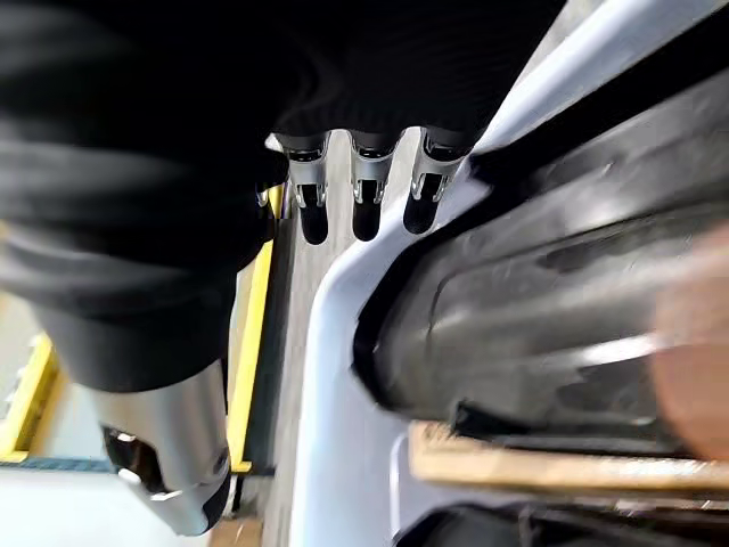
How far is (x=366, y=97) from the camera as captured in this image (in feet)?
0.233

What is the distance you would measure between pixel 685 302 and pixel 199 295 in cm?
17.4

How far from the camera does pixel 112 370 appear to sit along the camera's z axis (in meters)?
0.063

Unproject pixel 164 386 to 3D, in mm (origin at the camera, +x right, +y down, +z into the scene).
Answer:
(-34, 18, 68)

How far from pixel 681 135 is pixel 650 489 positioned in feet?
0.502

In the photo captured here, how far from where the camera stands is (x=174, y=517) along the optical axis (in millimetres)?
87

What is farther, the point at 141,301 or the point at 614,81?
the point at 614,81

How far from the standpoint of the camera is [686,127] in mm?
161

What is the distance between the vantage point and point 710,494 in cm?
12.4

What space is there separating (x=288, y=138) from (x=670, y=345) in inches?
6.33

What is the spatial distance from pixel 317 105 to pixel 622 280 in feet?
0.519

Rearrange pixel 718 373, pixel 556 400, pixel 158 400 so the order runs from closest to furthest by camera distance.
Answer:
pixel 158 400 < pixel 718 373 < pixel 556 400

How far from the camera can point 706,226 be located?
0.143 meters

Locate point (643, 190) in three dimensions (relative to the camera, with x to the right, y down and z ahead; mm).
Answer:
(137, -47, 167)

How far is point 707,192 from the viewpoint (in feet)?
0.483

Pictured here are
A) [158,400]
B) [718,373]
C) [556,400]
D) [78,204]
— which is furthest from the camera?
[556,400]

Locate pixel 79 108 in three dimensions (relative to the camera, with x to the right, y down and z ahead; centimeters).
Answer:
(-3.2, -2.2, 4.3)

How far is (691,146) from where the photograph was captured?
15.7 centimetres

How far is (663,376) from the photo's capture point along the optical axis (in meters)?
0.136

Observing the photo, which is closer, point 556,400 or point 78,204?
point 78,204

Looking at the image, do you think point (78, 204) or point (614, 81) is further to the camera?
point (614, 81)

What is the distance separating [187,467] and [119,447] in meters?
0.015

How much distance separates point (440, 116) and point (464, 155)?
5.0 centimetres
